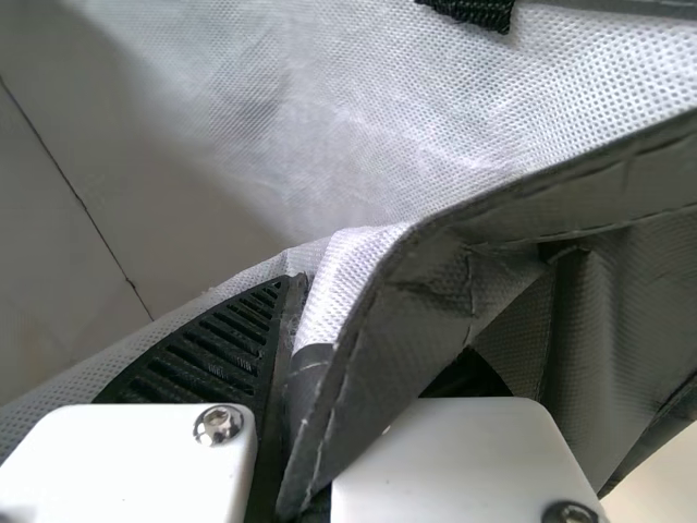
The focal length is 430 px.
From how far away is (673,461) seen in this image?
298 millimetres

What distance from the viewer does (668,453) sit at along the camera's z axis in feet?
0.989

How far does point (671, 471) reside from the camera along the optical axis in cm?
29.4

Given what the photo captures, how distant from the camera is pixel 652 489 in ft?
0.951
